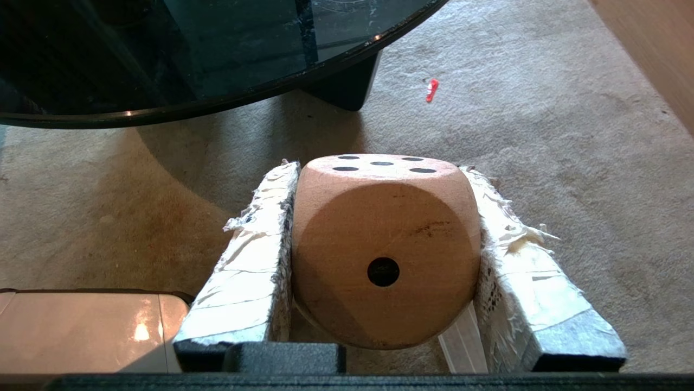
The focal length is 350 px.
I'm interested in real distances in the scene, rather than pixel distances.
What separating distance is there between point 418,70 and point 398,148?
0.237 metres

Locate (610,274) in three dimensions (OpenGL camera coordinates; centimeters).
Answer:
(52.7, -15.2, -68.9)

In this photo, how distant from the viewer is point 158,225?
0.746m

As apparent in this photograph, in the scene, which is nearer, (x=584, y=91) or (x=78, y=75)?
(x=78, y=75)

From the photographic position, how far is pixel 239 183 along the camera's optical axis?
778 millimetres

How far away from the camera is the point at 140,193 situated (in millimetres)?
775

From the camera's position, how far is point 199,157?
0.805 m

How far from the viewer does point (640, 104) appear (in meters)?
0.843

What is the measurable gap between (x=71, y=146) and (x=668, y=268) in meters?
1.335

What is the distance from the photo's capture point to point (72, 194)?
0.776m

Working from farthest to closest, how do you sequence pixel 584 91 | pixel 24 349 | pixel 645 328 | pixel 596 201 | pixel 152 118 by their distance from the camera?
pixel 584 91, pixel 596 201, pixel 645 328, pixel 24 349, pixel 152 118

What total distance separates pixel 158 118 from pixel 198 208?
18.73 inches

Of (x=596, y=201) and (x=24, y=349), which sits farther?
(x=596, y=201)

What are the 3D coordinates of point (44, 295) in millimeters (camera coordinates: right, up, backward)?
(-382, -122, -436)

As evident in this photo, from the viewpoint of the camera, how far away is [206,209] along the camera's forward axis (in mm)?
758

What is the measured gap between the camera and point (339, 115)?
84.1 cm

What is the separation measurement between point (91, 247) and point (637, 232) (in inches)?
45.15
